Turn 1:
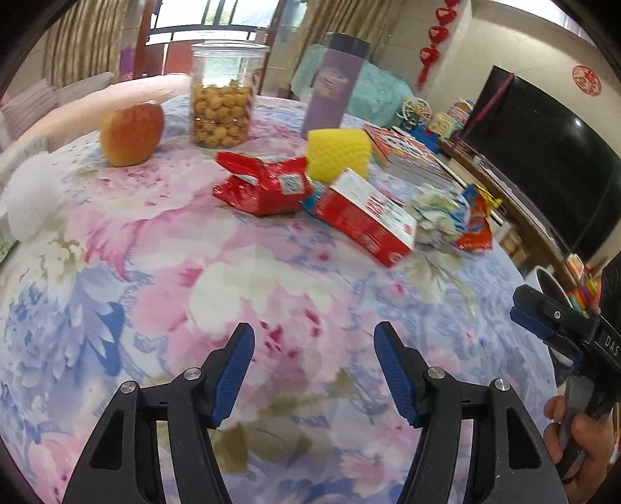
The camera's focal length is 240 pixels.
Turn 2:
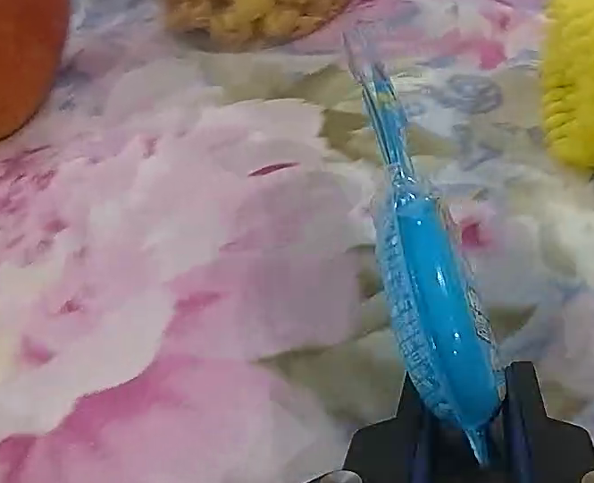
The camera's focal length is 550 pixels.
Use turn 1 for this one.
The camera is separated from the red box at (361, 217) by 21.4 centimeters.
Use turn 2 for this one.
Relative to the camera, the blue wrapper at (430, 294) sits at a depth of 10.2 centimeters.
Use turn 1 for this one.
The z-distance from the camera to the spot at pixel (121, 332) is 12.2 centimeters.
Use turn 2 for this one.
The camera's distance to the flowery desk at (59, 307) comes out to 15.6 centimeters.
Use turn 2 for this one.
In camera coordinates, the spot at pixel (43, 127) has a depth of 20.8 centimeters.
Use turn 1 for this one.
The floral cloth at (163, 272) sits 16.1 centimeters from the camera.
